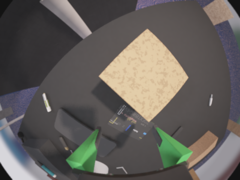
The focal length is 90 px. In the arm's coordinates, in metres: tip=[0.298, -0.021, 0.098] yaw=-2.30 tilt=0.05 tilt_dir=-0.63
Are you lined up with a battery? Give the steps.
Battery: at (46, 102)
Spot straight below the gripper: (125, 114)
Offset right in the picture ≈ -0.184 m
Offset up in the picture ≈ 0.021 m
Picture right, in the arm's axes = (cos(yaw), sin(yaw)) = (cos(-2.30), sin(-2.30)) = (-0.666, -0.746)
Picture up, in the arm's axes = (-sin(yaw), cos(yaw)) = (0.746, -0.666)
Move = offset right × picture right + offset up × picture up = -0.184 × (-0.666, -0.746) + 0.021 × (0.746, -0.666) = (0.138, 0.123) m
Target = tip + move = (0.298, -0.021) + (0.138, 0.123) = (0.436, 0.102) m
Distance to move = √(0.138² + 0.123²) = 0.185 m
Lined up (within 0.02 m)? 0.185 ≥ 0.02, so no
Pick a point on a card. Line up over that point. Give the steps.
Card: at (130, 122)
Spot straight below the gripper: (125, 114)
Offset right in the picture ≈ 0.010 m
Offset up in the picture ≈ -0.018 m
Picture right, in the arm's axes = (cos(yaw), sin(yaw)) = (cos(-2.30), sin(-2.30)) = (-0.666, -0.746)
Picture up, in the arm's axes = (-sin(yaw), cos(yaw)) = (0.746, -0.666)
Move = offset right × picture right + offset up × picture up = 0.010 × (-0.666, -0.746) + (-0.018) × (0.746, -0.666) = (-0.020, 0.005) m
Target = tip + move = (0.298, -0.021) + (-0.020, 0.005) = (0.278, -0.016) m
Distance to move = √((-0.020)² + 0.005²) = 0.021 m
Already lined up (within 0.02 m)? 0.021 ≥ 0.02, so no
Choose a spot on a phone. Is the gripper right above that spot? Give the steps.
Phone: at (81, 132)
Spot straight below the gripper: (125, 114)
Offset right in the picture ≈ -0.097 m
Offset up in the picture ≈ -0.044 m
Picture right, in the arm's axes = (cos(yaw), sin(yaw)) = (cos(-2.30), sin(-2.30)) = (-0.666, -0.746)
Picture up, in the arm's axes = (-sin(yaw), cos(yaw)) = (0.746, -0.666)
Move = offset right × picture right + offset up × picture up = -0.097 × (-0.666, -0.746) + (-0.044) × (0.746, -0.666) = (0.032, 0.102) m
Target = tip + move = (0.298, -0.021) + (0.032, 0.102) = (0.330, 0.081) m
Distance to move = √(0.032² + 0.102²) = 0.107 m
Lined up (within 0.02 m)? 0.107 ≥ 0.02, so no
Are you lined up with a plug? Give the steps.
Plug: at (177, 132)
Spot straight below the gripper: (125, 114)
Offset right in the picture ≈ 0.131 m
Offset up in the picture ≈ -0.060 m
Picture right, in the arm's axes = (cos(yaw), sin(yaw)) = (cos(-2.30), sin(-2.30)) = (-0.666, -0.746)
Picture up, in the arm's axes = (-sin(yaw), cos(yaw)) = (0.746, -0.666)
Move = offset right × picture right + offset up × picture up = 0.131 × (-0.666, -0.746) + (-0.060) × (0.746, -0.666) = (-0.132, -0.058) m
Target = tip + move = (0.298, -0.021) + (-0.132, -0.058) = (0.166, -0.079) m
Distance to move = √((-0.132)² + (-0.058)²) = 0.144 m
Lined up (within 0.02 m)? 0.144 ≥ 0.02, so no
